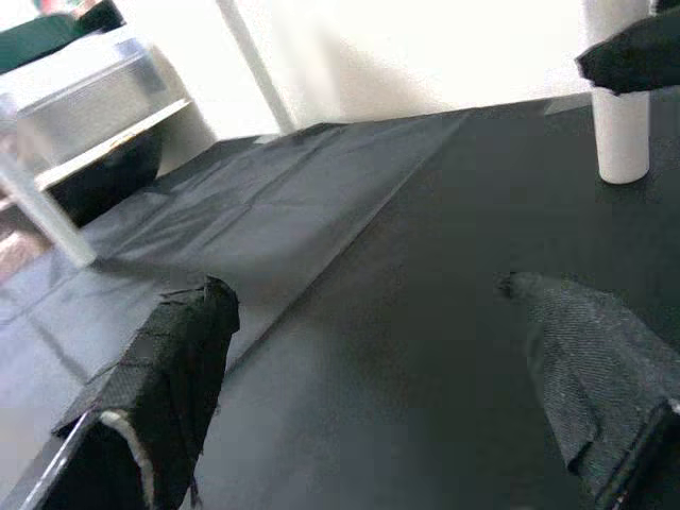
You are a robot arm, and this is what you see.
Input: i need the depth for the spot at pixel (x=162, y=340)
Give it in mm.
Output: About 71 millimeters from the camera.
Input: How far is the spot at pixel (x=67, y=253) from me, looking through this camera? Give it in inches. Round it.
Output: Approximately 25 inches.
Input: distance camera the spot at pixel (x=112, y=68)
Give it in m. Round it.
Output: Close to 0.83 meters.
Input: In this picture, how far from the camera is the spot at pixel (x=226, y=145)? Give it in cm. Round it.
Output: Somewhere near 92 centimeters.
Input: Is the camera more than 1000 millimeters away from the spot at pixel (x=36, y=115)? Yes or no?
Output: no
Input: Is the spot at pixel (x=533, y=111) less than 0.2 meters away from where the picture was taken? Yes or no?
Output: no
